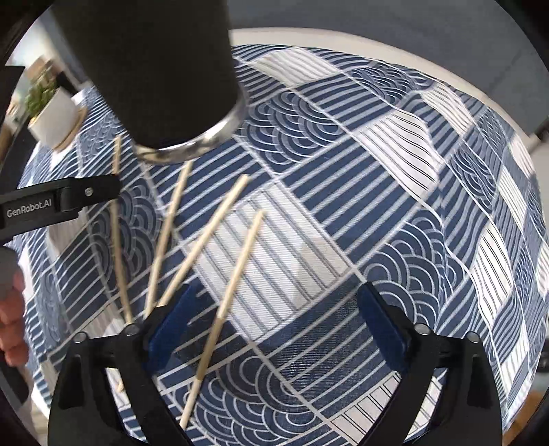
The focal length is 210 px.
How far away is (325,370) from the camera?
0.101 metres

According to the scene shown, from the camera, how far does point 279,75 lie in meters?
0.175

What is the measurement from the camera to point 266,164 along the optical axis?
0.142m

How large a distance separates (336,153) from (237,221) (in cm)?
8.6

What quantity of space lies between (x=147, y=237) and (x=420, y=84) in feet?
1.124

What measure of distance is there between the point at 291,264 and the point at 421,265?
0.090 meters

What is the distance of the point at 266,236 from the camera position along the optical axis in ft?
0.415

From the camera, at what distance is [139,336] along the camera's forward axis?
0.201 ft

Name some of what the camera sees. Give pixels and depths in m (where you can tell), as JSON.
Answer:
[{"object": "shiny metal base ring", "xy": [197, 146]}, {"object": "tablecloth", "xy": [394, 144], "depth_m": 0.146}]

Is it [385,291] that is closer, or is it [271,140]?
[385,291]

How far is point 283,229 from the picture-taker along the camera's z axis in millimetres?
128

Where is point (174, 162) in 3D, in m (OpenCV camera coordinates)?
(-0.077, -0.051, 0.145)

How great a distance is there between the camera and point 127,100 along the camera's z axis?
3.51 inches

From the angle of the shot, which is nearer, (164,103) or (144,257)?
(164,103)

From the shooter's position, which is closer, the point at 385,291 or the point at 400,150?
the point at 385,291

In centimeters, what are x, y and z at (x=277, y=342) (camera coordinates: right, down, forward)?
(0.2, 6.5, 10.8)

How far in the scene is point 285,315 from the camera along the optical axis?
11.3 cm

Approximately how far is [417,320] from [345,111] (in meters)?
0.174
